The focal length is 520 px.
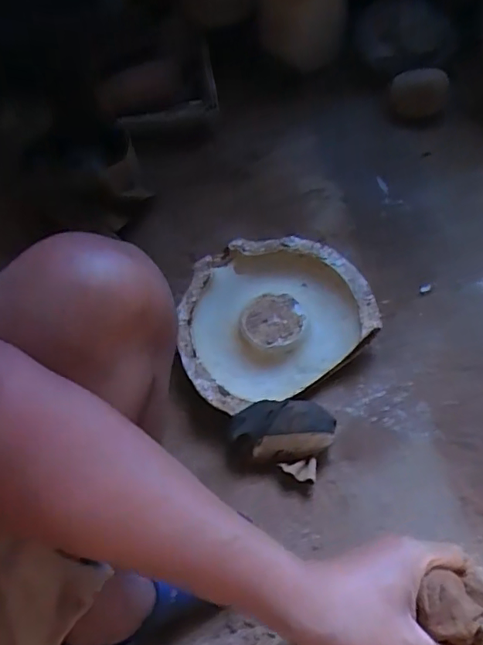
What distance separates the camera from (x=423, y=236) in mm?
895

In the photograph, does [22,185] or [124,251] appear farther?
[22,185]

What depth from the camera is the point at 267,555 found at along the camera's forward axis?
0.33 metres

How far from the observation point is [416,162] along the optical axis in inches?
38.52

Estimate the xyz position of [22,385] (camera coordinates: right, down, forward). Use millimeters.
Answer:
(-129, 37, 318)

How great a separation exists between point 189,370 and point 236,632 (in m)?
0.34

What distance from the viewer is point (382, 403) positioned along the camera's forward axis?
769mm

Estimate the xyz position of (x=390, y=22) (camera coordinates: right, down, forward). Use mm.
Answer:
(285, -572, 981)

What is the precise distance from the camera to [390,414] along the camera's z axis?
0.76 m

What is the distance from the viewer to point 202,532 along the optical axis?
33.4 centimetres

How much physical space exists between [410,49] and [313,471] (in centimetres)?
81.9

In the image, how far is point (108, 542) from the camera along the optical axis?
1.104 feet

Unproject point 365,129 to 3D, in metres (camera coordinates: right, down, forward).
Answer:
(0.241, -0.373, 0.997)

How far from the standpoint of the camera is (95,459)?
331mm

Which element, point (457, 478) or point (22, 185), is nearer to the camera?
point (457, 478)

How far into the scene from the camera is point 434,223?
908mm

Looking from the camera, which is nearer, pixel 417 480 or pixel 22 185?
pixel 417 480

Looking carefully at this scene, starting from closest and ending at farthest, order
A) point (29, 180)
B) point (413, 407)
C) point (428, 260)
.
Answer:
1. point (413, 407)
2. point (428, 260)
3. point (29, 180)

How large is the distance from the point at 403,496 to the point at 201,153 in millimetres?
728

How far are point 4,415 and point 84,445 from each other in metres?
0.05

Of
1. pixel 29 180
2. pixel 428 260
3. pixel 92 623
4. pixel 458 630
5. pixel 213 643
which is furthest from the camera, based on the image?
pixel 29 180

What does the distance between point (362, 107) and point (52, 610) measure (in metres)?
0.96

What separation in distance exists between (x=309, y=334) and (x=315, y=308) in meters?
0.04
